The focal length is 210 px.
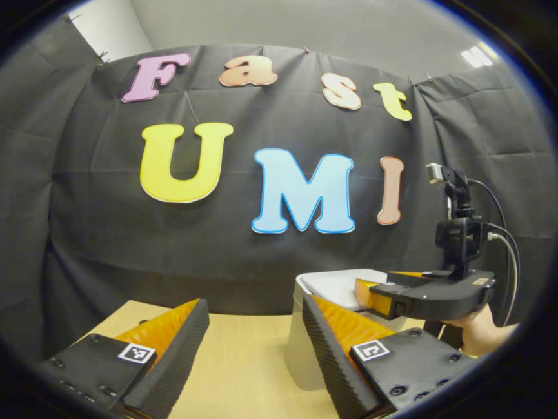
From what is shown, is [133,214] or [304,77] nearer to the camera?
[133,214]

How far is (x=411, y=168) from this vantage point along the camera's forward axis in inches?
35.73

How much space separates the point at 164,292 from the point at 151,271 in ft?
0.376

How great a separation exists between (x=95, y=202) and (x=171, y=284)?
1.795 ft

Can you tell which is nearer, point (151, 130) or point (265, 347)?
point (265, 347)

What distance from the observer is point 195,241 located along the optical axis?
715 mm

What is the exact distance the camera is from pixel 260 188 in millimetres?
759

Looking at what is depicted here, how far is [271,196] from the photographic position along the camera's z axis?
75.9 cm

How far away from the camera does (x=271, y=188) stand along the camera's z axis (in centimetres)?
76.1

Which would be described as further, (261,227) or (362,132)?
(362,132)

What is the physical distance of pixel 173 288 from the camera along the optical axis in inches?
27.35

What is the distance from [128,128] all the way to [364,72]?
1.347 m

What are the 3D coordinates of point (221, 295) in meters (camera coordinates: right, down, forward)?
(-0.215, 0.384, 0.722)

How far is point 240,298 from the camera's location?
73.2 cm

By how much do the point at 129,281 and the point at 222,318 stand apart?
44.5 cm

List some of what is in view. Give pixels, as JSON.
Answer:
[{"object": "light wood-toned table", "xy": [240, 371]}, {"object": "pale grey-white bin", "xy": [302, 358]}]

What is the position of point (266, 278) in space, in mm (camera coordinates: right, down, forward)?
(-41, 299, 746)

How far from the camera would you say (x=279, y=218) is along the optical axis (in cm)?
75.9
